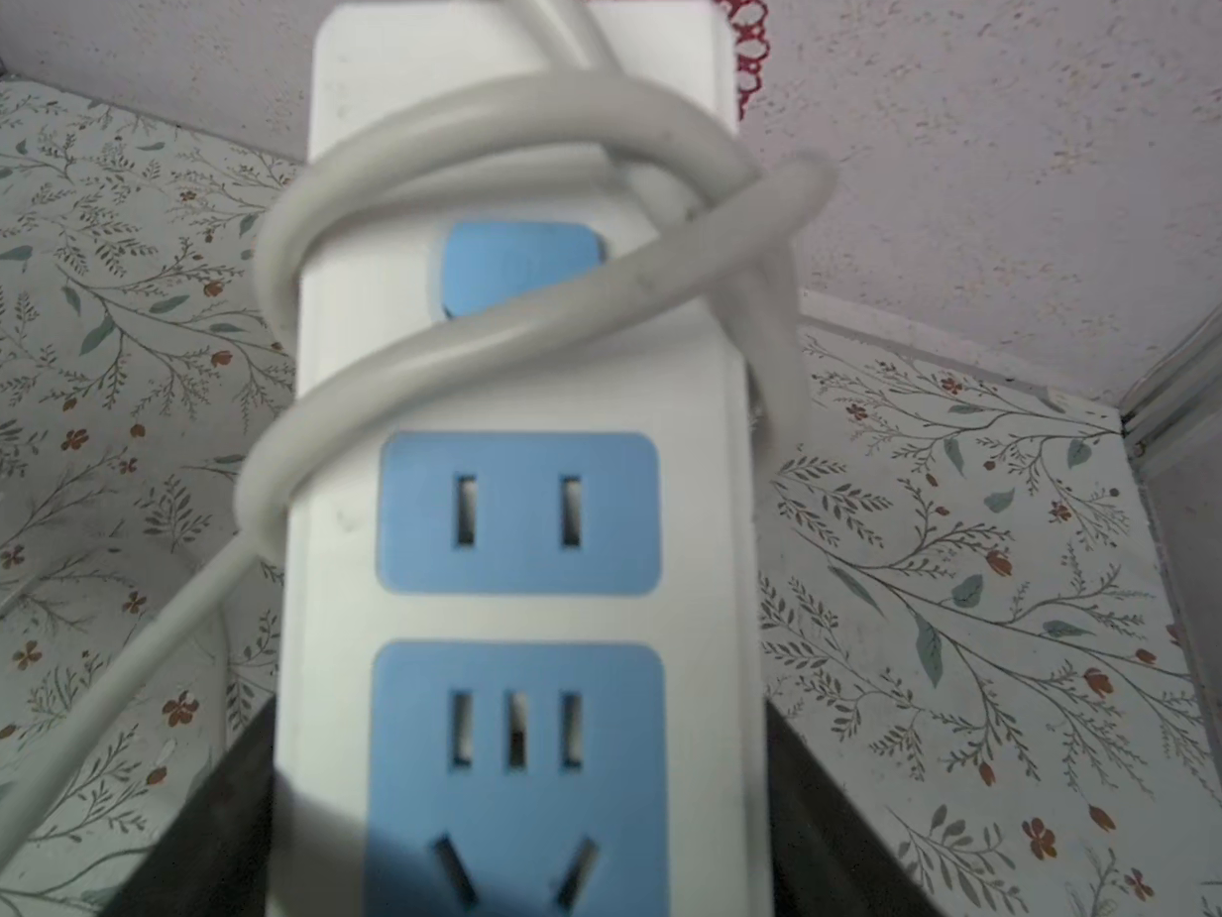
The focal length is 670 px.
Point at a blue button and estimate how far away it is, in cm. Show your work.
Pixel: (502, 258)
Edge pixels: (442, 277), (584, 226)
Size in pixels = sqrt((584 - 442)^2 + (277 - 226)^2) = 151 px
Actual size ≈ 1.8 cm
Distance from the camera = focal length * actual size / size in pixels = 670 * 1.8 / 151 = 8.0 cm
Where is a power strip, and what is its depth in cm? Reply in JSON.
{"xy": [522, 712], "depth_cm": 7.5}
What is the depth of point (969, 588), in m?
0.433
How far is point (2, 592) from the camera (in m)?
0.391
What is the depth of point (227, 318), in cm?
54.0
